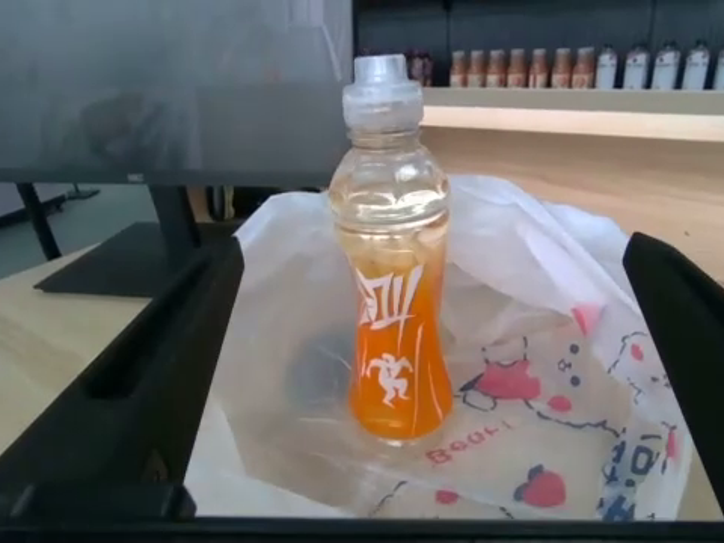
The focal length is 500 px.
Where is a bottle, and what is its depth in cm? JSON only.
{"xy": [391, 186], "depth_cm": 23.6}
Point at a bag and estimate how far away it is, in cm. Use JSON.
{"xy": [561, 442], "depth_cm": 31.1}
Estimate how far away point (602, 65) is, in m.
1.548
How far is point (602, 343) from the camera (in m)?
0.326
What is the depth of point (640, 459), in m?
0.270
